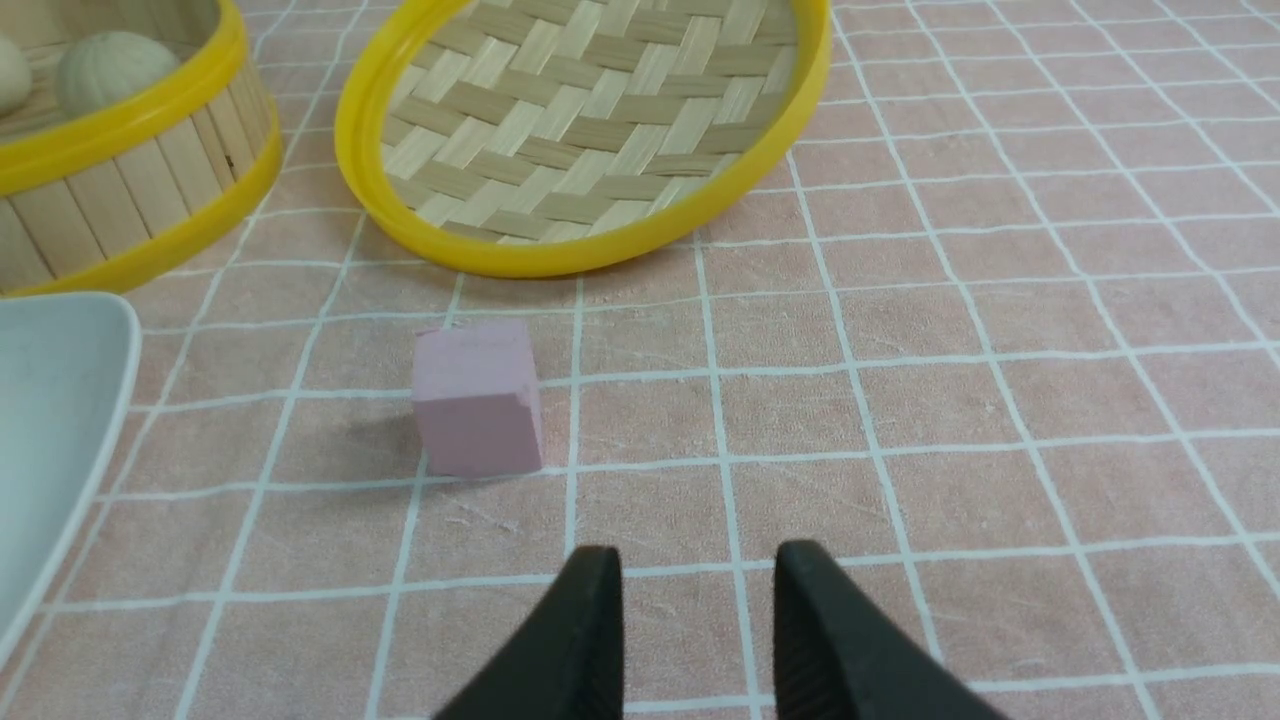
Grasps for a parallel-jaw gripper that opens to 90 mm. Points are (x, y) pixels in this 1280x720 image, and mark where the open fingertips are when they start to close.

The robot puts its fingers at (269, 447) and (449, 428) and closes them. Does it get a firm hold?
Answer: No

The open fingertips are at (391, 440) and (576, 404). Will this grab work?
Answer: Yes

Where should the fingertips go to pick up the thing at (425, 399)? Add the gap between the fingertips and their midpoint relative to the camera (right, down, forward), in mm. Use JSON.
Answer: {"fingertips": [[397, 430], [573, 411]], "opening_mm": 57, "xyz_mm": [-56, 14, 292]}

